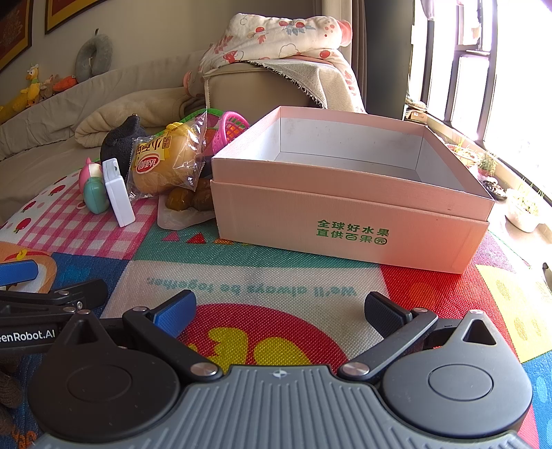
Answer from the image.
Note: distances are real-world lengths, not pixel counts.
1. Estimate the distance that separates point (80, 292) and point (433, 343). Roughly is fine. Don't use digits.
Nineteen centimetres
2. Point (321, 95) or point (433, 343), which one's closer?
Point (433, 343)
3. how far away is point (449, 110) from the camera in this shot
Roughly is fine. Don't use digits.
Two hundred thirty-nine centimetres
